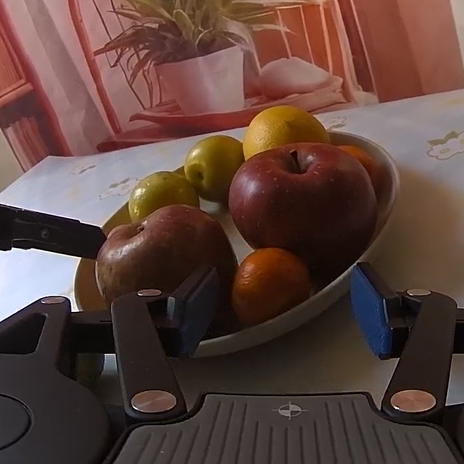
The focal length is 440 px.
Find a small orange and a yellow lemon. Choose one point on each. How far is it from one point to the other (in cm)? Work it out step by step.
Small orange: pixel (270, 282), depth ≈ 16.6 cm
Yellow lemon: pixel (280, 125), depth ≈ 26.1 cm
Gap across the image ≈ 6.9 cm
Depth gap = 26.1 − 16.6 = 9.5 cm
Distance = √(gap across the image² + depth gap²) = √(6.9² + 9.5²) = 11.7 cm
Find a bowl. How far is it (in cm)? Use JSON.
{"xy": [86, 290], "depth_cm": 22.2}
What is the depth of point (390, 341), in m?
0.09
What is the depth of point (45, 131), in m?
0.71
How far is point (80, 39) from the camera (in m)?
0.60
